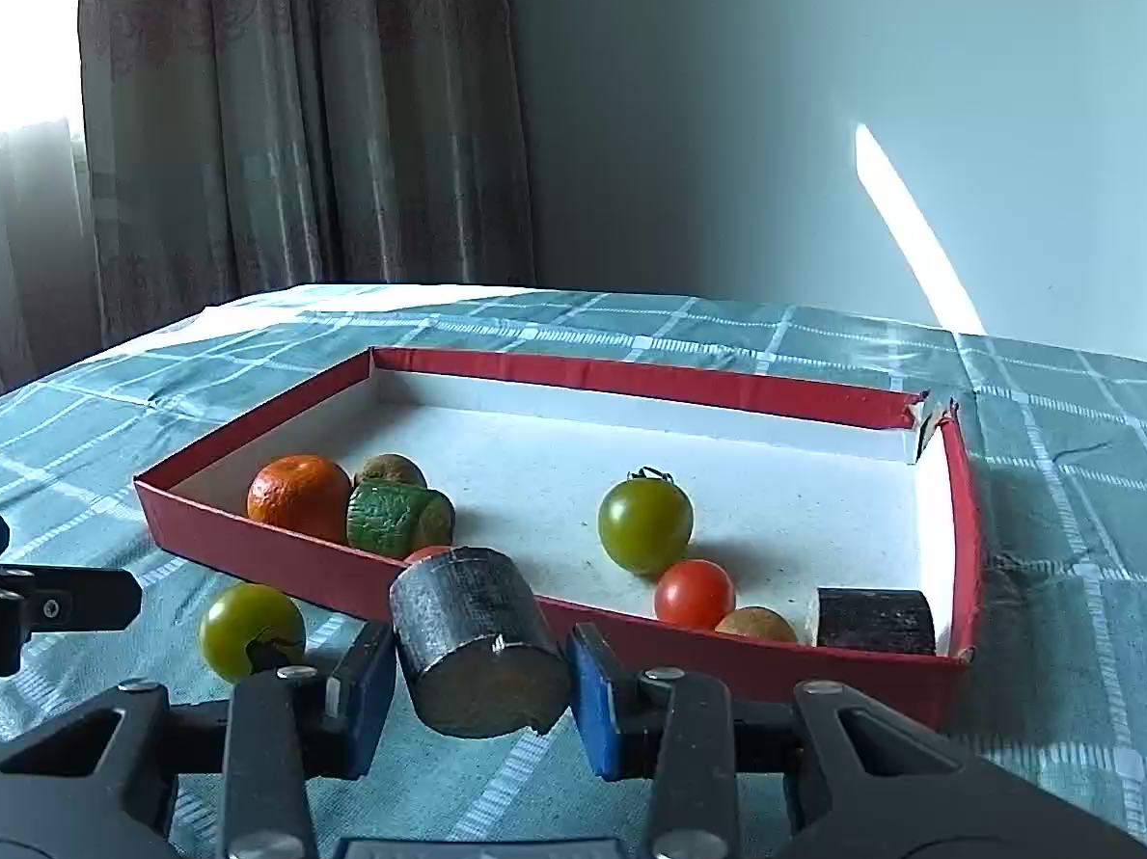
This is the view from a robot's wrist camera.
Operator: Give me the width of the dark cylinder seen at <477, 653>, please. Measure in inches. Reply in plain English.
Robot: The true width of the dark cylinder seen at <477, 653> is 1.0 inches.
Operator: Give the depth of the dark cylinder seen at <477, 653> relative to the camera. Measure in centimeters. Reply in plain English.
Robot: Looking through the camera, the dark cylinder seen at <477, 653> is about 11.2 centimeters away.
